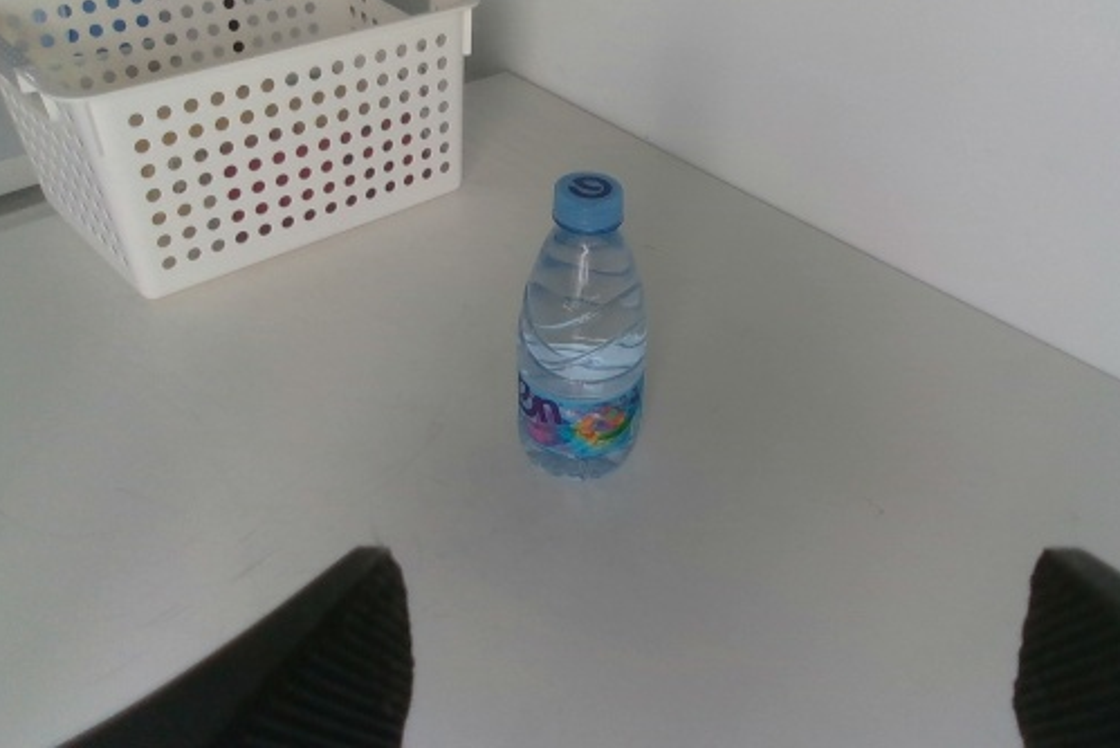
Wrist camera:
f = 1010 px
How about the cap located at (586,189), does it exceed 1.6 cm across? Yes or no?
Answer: yes
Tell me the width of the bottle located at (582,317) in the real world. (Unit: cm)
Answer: approx. 5.9 cm
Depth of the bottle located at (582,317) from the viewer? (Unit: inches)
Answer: approx. 18.0 in
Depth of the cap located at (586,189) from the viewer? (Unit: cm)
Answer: approx. 43.9 cm
